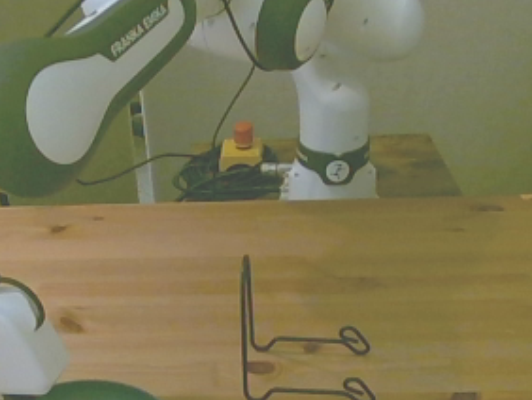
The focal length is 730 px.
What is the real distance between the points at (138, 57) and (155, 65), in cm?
2.3
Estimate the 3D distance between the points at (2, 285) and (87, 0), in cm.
27.6
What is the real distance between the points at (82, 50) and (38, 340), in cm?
19.7
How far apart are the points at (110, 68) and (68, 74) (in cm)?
4.8
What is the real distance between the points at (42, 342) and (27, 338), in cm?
1.5
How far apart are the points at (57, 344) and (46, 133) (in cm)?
15.8
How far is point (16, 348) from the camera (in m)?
0.492
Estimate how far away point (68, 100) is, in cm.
45.5
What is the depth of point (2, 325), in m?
0.484
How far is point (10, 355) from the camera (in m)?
0.498
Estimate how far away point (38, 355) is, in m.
0.503
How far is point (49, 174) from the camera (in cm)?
46.1
